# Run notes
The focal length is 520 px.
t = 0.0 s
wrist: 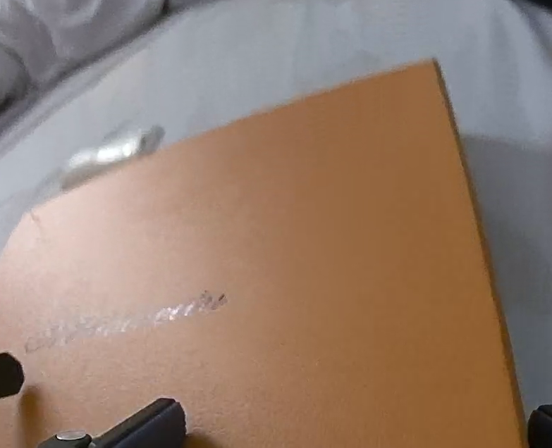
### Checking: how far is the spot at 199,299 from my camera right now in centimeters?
Estimated at 15.6 cm.

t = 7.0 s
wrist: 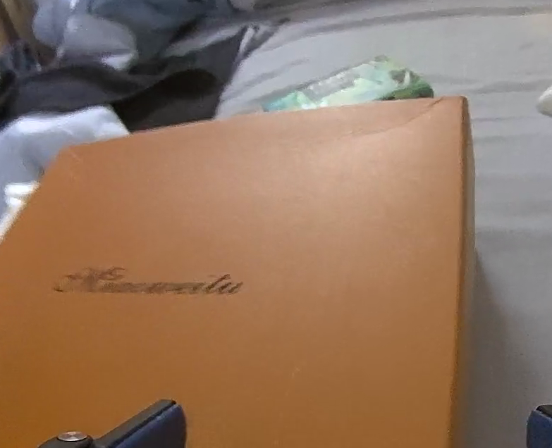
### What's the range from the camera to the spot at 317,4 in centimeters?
Roughly 76.1 cm from the viewpoint.

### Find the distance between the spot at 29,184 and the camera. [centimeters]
The spot at 29,184 sits about 49.3 cm away.

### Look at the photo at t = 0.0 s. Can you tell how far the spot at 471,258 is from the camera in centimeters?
The depth is 12.4 cm.

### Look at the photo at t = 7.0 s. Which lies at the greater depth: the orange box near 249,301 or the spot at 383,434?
My answer is the orange box near 249,301.

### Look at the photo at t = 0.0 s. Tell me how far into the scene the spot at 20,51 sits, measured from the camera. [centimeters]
I'd say 76.1 cm.

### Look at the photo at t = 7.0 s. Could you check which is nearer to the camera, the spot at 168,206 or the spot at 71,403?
That would be the spot at 71,403.

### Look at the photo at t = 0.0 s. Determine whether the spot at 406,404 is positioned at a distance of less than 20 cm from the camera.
yes

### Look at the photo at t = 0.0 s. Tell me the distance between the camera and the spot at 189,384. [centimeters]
About 13.8 cm.

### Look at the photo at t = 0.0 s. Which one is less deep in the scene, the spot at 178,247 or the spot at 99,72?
The closer one is the spot at 178,247.

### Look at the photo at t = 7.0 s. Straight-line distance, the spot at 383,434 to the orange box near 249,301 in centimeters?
7.3 cm or so.

